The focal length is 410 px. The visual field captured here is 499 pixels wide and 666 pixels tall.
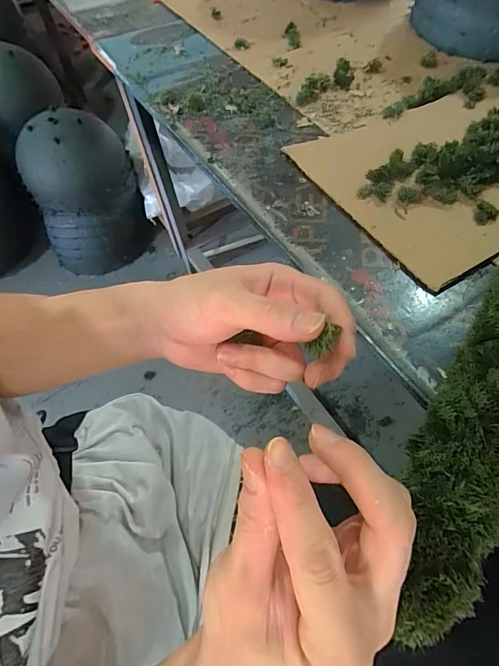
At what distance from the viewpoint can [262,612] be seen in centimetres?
18.6

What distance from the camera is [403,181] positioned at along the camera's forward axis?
1.662 ft

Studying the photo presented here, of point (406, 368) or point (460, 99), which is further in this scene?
point (460, 99)

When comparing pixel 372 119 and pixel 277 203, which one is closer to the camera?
pixel 277 203

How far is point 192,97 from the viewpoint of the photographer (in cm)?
68.3

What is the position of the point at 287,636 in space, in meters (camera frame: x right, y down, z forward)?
(0.017, 0.120, 0.180)

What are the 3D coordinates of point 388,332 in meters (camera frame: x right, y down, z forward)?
(0.144, -0.002, 0.413)

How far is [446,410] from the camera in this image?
12.20 inches

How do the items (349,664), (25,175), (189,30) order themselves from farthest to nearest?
(25,175)
(189,30)
(349,664)

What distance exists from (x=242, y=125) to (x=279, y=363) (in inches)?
20.13

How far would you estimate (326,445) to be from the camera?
18.9cm

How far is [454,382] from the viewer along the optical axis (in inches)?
12.69

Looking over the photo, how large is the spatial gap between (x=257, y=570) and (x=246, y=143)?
57.1 cm

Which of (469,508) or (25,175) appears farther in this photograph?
(25,175)

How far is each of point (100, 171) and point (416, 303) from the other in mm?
1188

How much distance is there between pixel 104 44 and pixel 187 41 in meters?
0.169

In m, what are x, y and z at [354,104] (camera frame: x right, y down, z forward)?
(0.175, -0.379, 0.632)

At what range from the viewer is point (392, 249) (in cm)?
46.4

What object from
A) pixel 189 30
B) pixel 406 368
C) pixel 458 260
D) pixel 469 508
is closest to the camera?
pixel 469 508

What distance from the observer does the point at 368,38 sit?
0.760 m

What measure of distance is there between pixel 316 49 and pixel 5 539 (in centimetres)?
87.2

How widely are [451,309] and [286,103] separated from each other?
1.507 feet

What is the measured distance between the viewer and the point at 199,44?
798 millimetres
